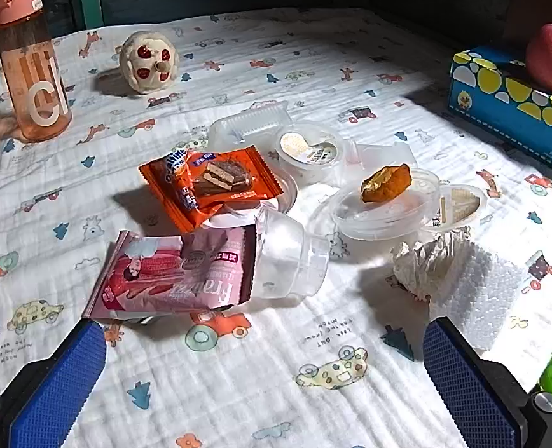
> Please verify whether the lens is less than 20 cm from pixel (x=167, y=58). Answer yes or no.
no
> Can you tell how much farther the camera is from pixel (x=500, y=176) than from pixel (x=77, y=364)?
Pixel (x=500, y=176) sits 29.9 cm further back.
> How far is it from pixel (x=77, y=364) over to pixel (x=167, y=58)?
It comes to 48.5 cm.
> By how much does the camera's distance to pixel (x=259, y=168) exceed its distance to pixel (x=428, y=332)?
Close to 23.2 cm.
